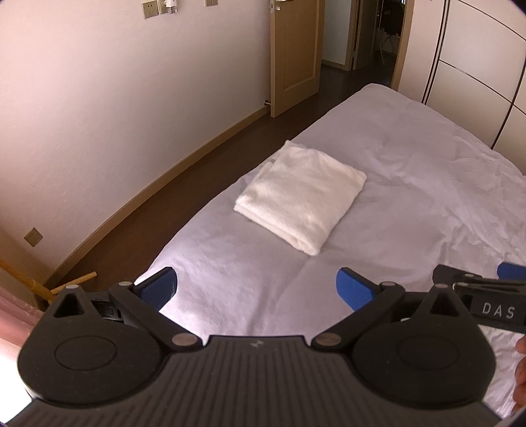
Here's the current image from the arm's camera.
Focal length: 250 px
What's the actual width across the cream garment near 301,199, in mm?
It's about 225 millimeters across.
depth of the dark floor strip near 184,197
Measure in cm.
135.0 centimeters, roughly.
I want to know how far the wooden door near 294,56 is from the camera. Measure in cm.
Looks like 156.3 centimeters.
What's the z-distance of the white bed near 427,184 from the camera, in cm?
60.9 centimeters from the camera.
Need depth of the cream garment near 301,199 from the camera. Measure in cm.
Depth: 52.8 centimeters.
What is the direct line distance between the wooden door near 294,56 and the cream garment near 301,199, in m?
Roughly 1.549 meters.
